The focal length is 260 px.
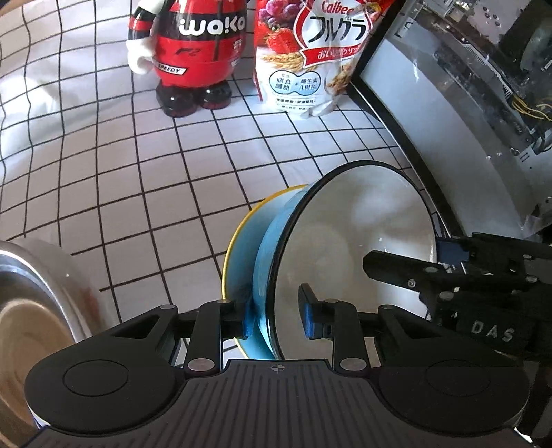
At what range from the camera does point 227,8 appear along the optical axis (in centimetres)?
16.0

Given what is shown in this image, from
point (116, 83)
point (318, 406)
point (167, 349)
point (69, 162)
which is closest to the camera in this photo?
point (318, 406)

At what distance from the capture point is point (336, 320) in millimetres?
87

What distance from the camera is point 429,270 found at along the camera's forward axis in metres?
0.117

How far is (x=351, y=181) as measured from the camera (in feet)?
0.455

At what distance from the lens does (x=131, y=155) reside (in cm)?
23.1

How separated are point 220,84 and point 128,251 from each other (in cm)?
21.4

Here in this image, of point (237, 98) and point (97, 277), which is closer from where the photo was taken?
point (97, 277)

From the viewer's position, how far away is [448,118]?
0.809 ft

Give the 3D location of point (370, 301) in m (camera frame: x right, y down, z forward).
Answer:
(0.066, 0.052, 0.166)

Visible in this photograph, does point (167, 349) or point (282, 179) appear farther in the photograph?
point (282, 179)

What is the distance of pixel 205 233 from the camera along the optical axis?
0.222 meters

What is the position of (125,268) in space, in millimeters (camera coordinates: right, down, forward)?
(-127, 35, 189)

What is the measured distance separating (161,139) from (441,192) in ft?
1.127

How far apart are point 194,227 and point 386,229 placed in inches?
6.22

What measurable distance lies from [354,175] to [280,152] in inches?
6.44

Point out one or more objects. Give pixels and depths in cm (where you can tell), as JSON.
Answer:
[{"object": "steel bowl", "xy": [31, 296]}, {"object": "white gridded cloth", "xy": [138, 172], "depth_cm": 22.7}, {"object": "black-edged raised ledge", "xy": [414, 145], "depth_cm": 30.8}, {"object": "Calbee cereal bag", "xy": [311, 55], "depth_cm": 22.8}]

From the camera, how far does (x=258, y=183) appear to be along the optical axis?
10.20 inches
